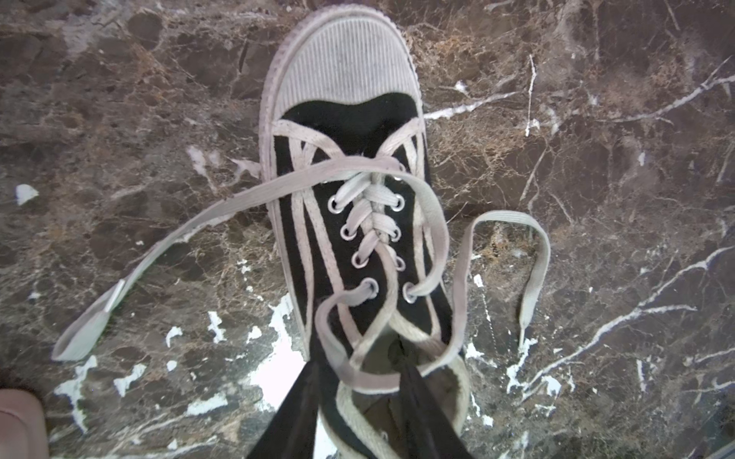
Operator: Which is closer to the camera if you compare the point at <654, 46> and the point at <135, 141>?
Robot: The point at <135, 141> is in front.
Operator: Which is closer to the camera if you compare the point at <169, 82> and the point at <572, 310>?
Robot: The point at <169, 82> is in front.
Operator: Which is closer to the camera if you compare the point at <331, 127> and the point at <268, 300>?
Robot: The point at <331, 127> is in front.
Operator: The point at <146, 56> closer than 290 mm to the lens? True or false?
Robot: True.
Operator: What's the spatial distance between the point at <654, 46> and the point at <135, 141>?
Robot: They're about 398 mm apart.
